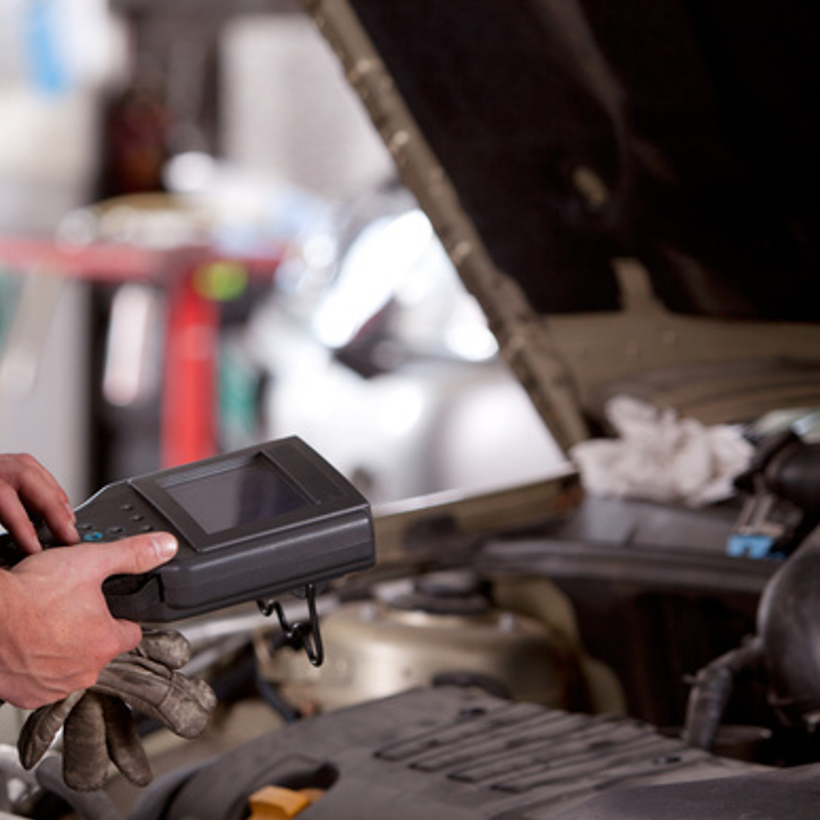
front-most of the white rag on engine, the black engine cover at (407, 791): black engine cover
